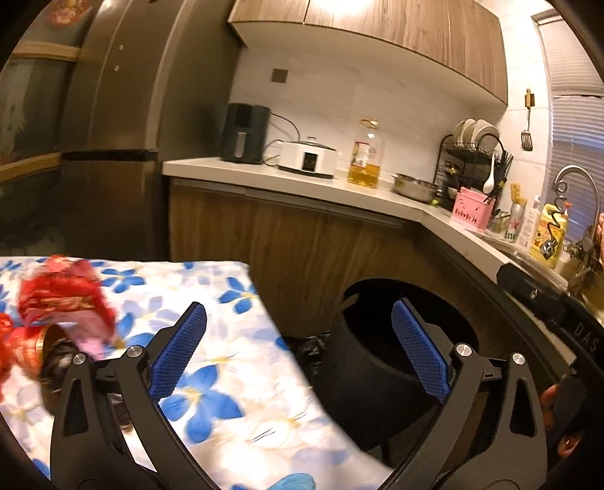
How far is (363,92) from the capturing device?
108.3 cm

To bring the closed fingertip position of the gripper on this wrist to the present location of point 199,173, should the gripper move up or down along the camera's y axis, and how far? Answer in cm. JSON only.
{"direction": "up", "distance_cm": 27.1}

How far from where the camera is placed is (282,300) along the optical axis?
3.026ft

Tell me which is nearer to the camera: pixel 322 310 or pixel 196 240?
pixel 196 240

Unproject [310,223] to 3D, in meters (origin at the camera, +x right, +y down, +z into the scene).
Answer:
(0.040, -0.059, 0.798)

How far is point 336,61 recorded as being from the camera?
1020 millimetres

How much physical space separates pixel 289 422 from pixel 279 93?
1.39 m

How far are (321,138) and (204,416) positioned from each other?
128.1 cm

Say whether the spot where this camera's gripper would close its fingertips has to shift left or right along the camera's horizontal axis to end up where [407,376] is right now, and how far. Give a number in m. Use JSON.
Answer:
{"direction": "right", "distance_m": 0.105}

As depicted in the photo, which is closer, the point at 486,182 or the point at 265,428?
the point at 265,428

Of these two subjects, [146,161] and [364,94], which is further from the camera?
[364,94]

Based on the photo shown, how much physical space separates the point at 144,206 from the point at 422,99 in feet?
5.04

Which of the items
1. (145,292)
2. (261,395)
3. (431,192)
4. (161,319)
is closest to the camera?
(261,395)

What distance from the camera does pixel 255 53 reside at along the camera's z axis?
3.331ft

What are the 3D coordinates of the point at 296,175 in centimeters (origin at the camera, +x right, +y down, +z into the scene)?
(-1.3, -24.8, 86.5)

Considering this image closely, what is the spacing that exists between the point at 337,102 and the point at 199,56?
30.60 inches

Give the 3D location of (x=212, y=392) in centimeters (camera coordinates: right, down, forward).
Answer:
(-9.4, 16.5, 19.6)

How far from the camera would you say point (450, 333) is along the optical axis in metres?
0.30

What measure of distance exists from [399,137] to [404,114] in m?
0.16

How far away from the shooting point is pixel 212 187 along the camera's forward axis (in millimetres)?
770

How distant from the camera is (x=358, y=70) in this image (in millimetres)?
1033

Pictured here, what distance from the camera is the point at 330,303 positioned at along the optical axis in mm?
918

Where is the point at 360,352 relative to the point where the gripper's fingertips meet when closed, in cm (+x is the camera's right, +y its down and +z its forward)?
(6.3, 8.0, 7.9)

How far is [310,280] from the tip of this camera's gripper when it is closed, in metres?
0.76

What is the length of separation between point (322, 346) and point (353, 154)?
0.88 meters

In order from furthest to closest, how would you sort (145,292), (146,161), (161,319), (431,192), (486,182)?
(431,192), (486,182), (146,161), (145,292), (161,319)

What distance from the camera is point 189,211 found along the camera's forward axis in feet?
2.65
